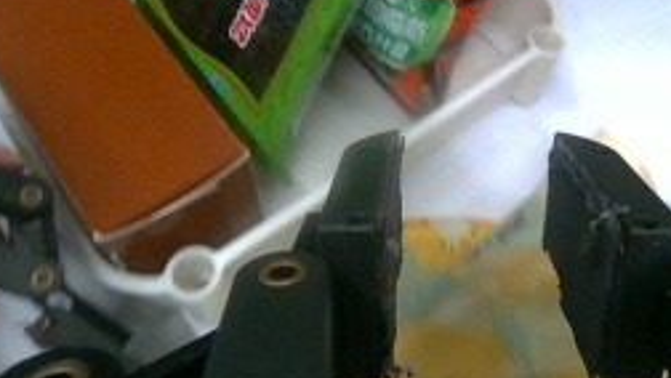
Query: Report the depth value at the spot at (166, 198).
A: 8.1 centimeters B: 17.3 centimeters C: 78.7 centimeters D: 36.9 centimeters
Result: B
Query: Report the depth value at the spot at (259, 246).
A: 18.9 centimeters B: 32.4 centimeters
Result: A
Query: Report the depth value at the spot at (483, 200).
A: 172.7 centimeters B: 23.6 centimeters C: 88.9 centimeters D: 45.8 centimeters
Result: B
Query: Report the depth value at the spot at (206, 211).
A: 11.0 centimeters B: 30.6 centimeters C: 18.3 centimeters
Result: C
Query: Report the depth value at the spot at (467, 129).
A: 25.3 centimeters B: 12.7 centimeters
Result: A
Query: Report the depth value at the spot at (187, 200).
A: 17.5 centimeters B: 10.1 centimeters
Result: A
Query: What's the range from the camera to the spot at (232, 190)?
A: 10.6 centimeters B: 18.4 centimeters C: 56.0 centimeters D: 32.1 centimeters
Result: B
